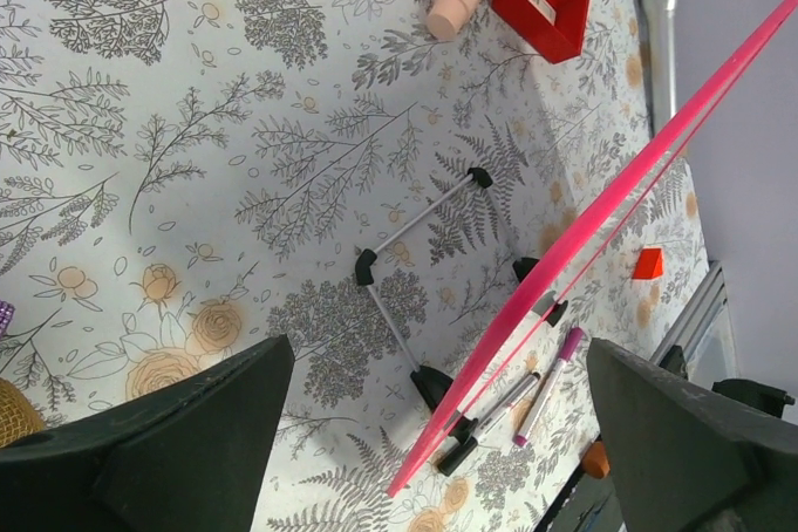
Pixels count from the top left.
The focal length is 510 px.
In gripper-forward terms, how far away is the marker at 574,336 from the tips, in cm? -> 22 cm
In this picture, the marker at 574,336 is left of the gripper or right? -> Right
